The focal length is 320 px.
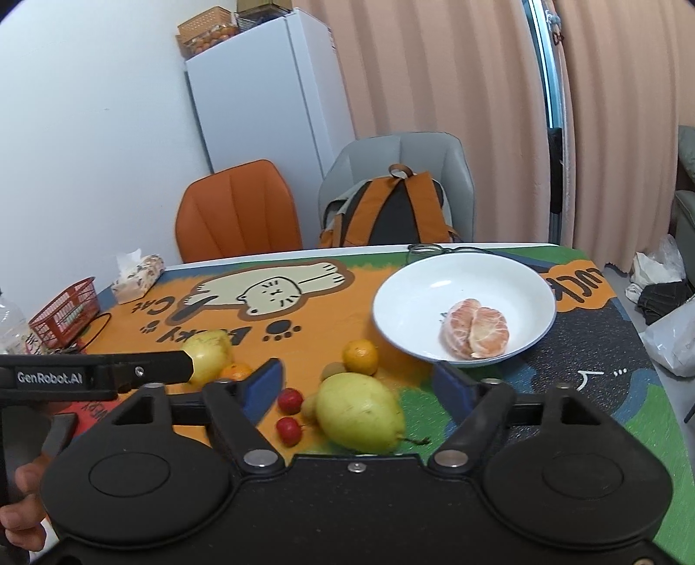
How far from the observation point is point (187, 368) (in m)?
0.167

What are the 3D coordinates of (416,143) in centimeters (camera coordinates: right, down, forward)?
(17.3, -41.5, 86.2)

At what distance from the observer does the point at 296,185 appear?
1.189 metres

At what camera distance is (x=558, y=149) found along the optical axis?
1.319m

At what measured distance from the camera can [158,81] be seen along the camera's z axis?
89.7 centimetres

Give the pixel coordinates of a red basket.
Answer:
(65, 311)

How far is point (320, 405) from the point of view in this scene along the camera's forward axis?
24.3 centimetres

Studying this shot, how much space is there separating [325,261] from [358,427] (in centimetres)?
39.5

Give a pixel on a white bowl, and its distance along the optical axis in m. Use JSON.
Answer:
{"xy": [417, 287], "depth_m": 0.410}

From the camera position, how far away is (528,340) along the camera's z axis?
0.272 metres

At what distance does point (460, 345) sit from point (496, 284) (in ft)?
0.418

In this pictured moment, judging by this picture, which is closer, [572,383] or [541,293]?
[572,383]

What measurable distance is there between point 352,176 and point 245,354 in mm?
697

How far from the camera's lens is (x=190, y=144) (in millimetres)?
1123

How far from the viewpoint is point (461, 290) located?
40.0 centimetres

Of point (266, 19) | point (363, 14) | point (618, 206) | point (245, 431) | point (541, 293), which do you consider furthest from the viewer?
point (618, 206)

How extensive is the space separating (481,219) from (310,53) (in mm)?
1115

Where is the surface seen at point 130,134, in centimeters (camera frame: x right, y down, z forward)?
(-79.4, -53.4, 83.5)

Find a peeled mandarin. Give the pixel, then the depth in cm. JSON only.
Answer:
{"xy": [476, 333], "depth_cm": 28.9}

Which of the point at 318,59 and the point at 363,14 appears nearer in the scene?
the point at 318,59
